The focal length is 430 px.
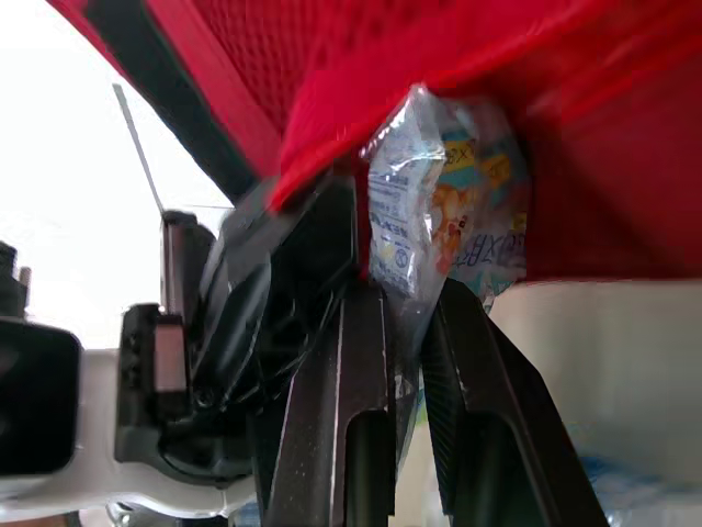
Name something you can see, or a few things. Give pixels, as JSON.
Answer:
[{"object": "clear-wrapped packet", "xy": [438, 209]}]

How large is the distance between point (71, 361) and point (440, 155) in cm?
11.7

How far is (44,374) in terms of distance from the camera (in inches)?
4.47

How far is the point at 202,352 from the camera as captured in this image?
10.9 cm

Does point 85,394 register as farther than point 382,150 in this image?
Yes

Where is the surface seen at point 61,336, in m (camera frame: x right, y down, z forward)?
(-0.085, 0.020, 0.122)

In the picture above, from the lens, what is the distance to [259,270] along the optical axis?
0.085 meters

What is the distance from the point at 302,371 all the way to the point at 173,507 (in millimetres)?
93

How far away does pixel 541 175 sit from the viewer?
0.101 m

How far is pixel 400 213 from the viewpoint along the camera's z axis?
72 mm

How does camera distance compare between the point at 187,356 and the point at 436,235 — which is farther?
the point at 187,356

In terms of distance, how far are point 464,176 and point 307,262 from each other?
35 mm

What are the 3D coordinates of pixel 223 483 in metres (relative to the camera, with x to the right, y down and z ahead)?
(-0.041, 0.068, 0.132)

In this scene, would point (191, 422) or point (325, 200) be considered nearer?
point (325, 200)

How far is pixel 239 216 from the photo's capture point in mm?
107

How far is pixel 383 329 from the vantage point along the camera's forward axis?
68 mm

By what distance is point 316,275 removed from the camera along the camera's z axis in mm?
89
